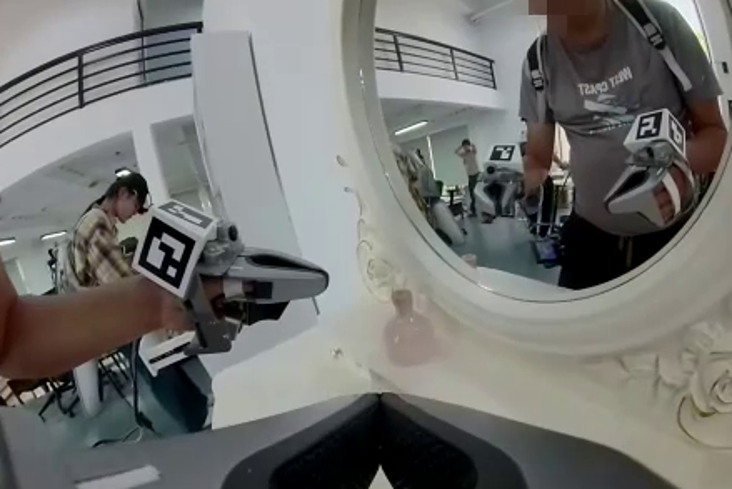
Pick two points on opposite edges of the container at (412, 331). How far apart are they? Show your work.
Real size: about 6.9 cm
Edges: (384, 335), (427, 320)
Apparent size = sqrt((427 - 384)^2 + (335 - 320)^2) = 46 px
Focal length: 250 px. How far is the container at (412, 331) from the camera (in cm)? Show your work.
Distance from the camera = focal length * real size / apparent size = 250 * 6.9 / 46 = 37.5 cm
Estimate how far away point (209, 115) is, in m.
0.817
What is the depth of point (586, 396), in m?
0.222
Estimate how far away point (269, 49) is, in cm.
67.6
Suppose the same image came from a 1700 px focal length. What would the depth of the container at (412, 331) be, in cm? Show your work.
Distance from the camera = focal length * real size / apparent size = 1700 * 6.9 / 46 = 255.0 cm
